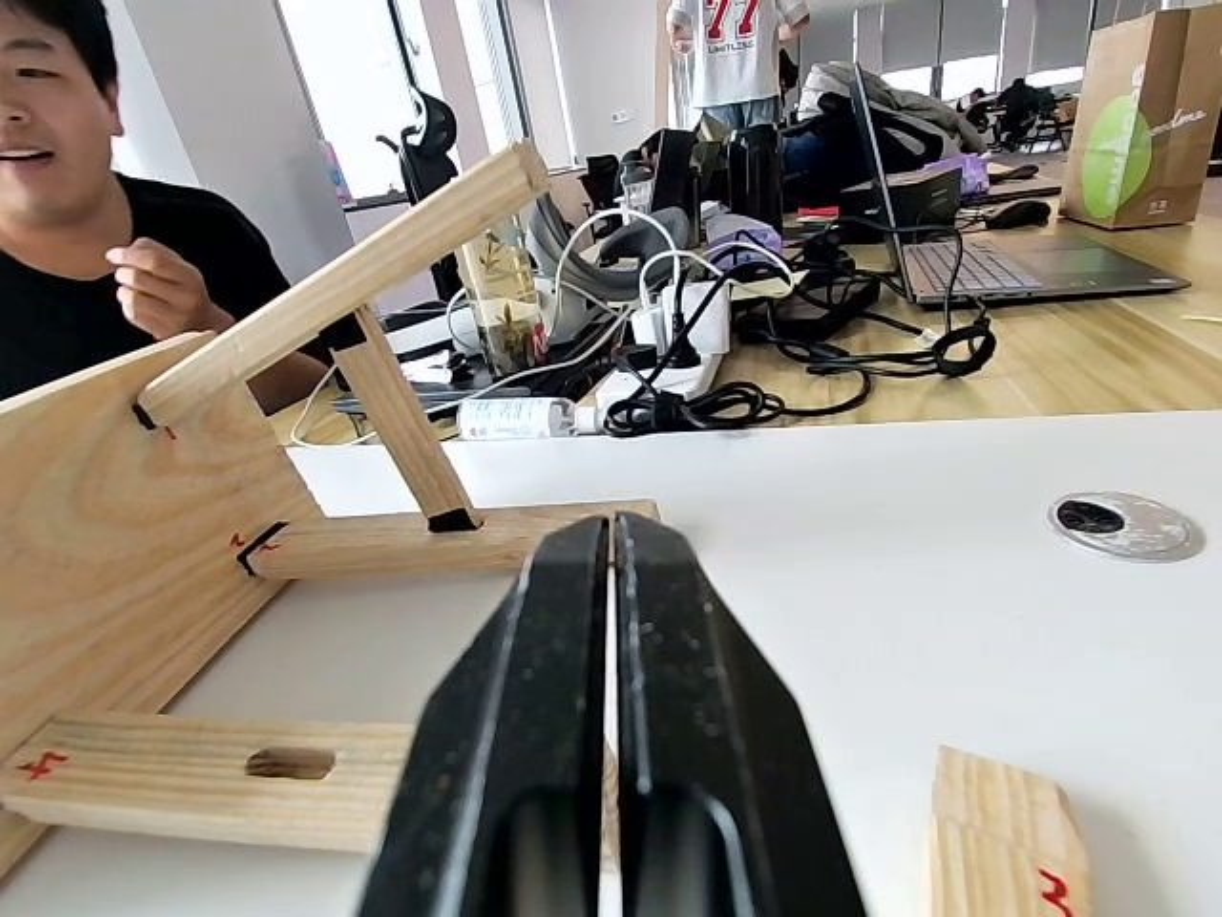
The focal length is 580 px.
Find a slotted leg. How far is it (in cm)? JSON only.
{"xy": [153, 774], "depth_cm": 19.8}
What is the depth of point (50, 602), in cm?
22.5
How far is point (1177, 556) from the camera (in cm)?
25.1
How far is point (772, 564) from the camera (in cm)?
29.1
